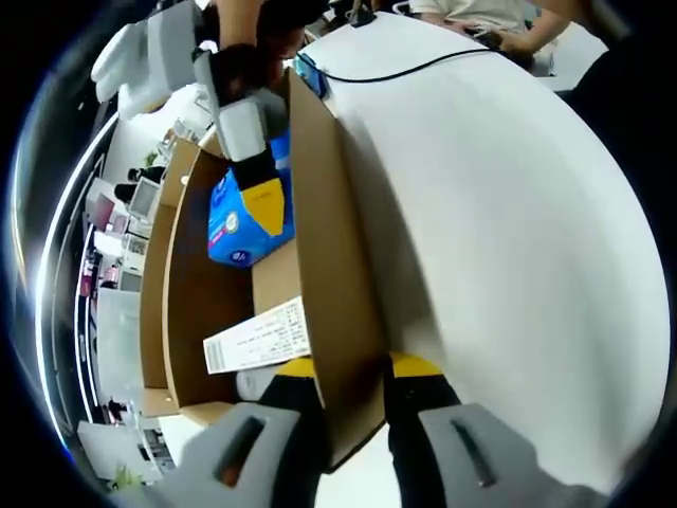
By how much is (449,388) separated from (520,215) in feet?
0.420

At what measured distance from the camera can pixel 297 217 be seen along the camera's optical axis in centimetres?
9.0

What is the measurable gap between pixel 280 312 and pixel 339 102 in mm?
270

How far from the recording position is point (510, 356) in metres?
0.107

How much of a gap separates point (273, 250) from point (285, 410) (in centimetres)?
17.0

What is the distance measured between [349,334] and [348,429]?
0.044 metres

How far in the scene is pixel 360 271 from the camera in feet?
0.463

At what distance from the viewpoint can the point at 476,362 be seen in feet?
0.382

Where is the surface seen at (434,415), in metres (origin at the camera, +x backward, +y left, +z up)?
(-0.057, -0.028, -0.053)

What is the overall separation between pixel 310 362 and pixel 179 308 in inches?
5.71

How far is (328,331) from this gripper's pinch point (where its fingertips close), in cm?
4.6

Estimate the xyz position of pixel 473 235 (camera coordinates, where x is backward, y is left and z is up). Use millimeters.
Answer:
(-139, -85, 14)

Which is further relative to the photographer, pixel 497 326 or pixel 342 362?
pixel 497 326

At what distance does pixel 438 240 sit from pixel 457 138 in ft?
0.323

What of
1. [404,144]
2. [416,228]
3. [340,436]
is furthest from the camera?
[404,144]

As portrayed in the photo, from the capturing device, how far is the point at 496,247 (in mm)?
129

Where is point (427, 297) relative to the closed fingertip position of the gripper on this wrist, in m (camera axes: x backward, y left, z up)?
(-0.019, -0.055, 0.022)

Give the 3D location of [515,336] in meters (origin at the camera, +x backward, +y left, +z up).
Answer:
(-0.109, -0.106, -0.051)

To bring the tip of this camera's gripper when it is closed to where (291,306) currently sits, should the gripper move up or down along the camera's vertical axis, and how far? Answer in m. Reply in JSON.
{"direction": "up", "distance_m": 0.026}

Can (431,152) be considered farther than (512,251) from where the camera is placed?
Yes

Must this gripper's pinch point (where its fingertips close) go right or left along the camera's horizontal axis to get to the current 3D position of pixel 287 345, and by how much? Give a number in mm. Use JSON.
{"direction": "left", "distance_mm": 29}

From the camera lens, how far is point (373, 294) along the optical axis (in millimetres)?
152

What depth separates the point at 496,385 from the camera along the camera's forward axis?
0.105 meters

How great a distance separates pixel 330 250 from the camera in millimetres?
110

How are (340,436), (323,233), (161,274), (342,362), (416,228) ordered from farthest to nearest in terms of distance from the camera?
(161,274), (416,228), (323,233), (342,362), (340,436)

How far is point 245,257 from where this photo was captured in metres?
0.200

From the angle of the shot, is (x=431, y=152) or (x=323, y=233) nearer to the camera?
(x=323, y=233)
